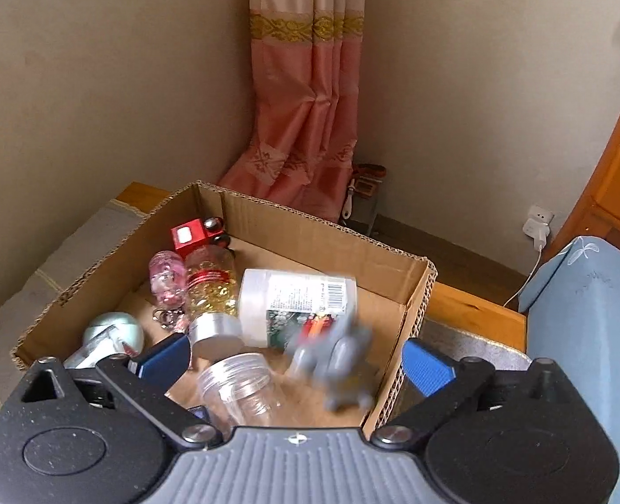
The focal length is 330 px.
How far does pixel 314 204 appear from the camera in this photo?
83.0 cm

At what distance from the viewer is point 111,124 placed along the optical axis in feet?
1.366

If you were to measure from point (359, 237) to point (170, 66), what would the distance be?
467mm

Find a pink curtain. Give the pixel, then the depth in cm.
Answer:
(308, 112), 67.0 cm

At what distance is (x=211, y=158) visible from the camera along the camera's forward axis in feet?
2.315

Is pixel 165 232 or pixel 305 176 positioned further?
pixel 305 176

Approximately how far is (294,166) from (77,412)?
729 mm

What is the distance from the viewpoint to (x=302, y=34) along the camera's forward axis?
20.86 inches

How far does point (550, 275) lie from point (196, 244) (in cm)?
88.1

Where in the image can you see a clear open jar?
(237,383)

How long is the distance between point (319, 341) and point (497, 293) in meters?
1.047

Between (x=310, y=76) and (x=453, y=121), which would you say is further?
(x=453, y=121)

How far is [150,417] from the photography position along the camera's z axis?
0.058 m

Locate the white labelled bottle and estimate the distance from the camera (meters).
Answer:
[295,298], 0.225 meters

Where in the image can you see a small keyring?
(166, 317)

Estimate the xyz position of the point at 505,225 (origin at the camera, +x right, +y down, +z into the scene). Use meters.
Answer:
(0.648, -0.092, 0.955)

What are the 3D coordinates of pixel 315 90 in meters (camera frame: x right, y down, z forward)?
(0.015, -0.340, 0.636)

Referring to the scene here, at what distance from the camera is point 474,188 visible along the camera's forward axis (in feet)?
3.052

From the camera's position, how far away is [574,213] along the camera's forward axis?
697 mm

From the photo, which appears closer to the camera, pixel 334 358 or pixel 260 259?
pixel 334 358

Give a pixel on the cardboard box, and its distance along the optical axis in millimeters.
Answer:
(321,236), 297 millimeters

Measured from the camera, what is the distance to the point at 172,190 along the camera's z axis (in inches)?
24.50
